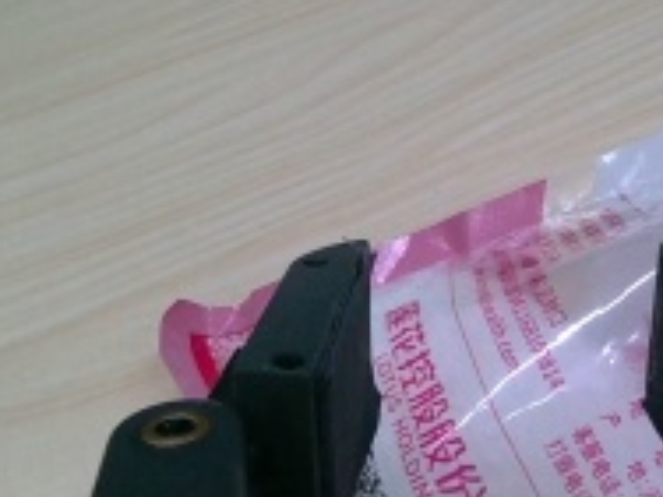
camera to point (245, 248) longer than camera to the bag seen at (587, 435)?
yes

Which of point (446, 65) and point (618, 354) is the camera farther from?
point (446, 65)

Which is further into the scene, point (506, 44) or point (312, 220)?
point (506, 44)

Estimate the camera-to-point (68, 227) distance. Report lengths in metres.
0.262

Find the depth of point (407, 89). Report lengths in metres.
0.281

